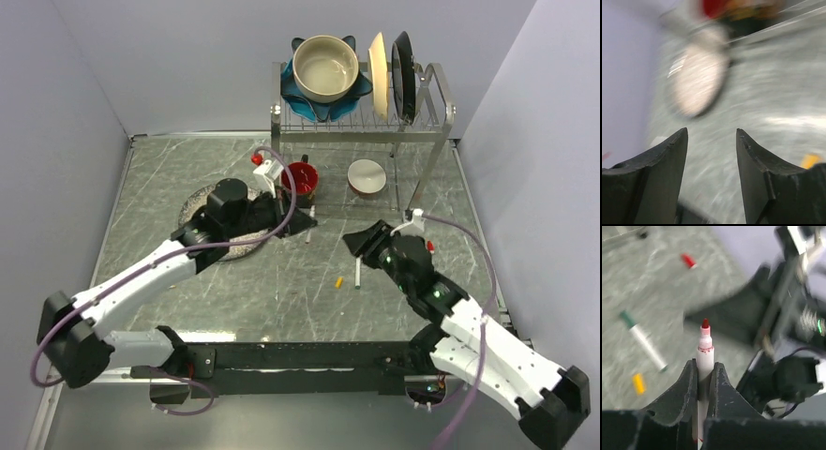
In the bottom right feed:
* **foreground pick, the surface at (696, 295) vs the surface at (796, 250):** surface at (796, 250)
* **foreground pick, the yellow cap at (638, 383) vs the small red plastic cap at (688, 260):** yellow cap
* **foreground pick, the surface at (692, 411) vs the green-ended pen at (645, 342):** surface at (692, 411)
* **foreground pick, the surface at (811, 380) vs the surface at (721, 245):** surface at (811, 380)
